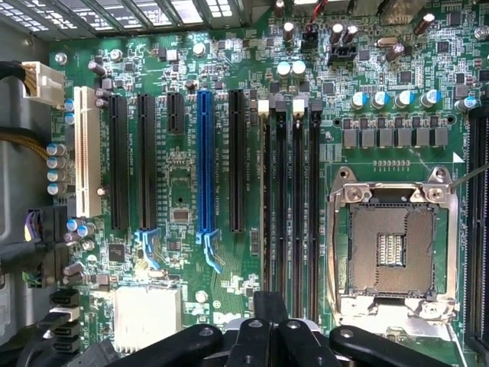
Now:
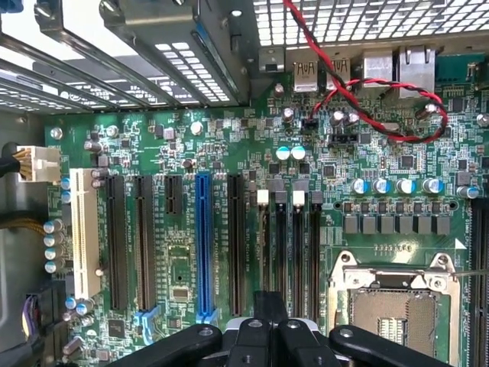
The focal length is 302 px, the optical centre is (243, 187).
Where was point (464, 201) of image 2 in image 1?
[461, 115]
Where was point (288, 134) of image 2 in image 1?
[288, 54]
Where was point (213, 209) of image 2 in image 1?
[214, 129]
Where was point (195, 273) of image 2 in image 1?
[196, 193]
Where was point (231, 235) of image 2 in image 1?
[232, 151]
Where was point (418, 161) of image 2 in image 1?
[416, 76]
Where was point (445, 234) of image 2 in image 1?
[443, 146]
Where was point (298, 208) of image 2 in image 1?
[298, 119]
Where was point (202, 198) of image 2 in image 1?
[204, 114]
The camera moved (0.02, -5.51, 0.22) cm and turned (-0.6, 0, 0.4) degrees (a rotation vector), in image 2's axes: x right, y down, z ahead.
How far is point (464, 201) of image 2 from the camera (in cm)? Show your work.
Same point in image 1: (461, 115)
Lens distortion: small
Corrected for the turn = (461, 115) rotated by (0.6, 0, -0.4) degrees = (461, 110)
Parallax in y = 110 - 201 = -91 px
Pixels from centre = 110 - 187 = -77 px
Depth = (focal length * move down - pixels from centre * move ahead) / parallax = (302 * (-5.51) - (-77) * 0.22) / (-91) = (-1664.02 - (-16.94)) / (-91) = -1647.08 / (-91) = 18.1 cm
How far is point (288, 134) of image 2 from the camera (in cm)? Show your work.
Same point in image 1: (288, 54)
Lens distortion: small
Corrected for the turn = (288, 54) rotated by (0.6, 0, -0.4) degrees = (287, 50)
Parallax in y = 50 - 134 = -84 px
Pixels from centre = 50 - 187 = -137 px
Depth = (focal length * move down - pixels from centre * move ahead) / parallax = (302 * (-5.51) - (-137) * 0.22) / (-84) = (-1664.02 - (-30.14)) / (-84) = -1633.88 / (-84) = 19.5 cm
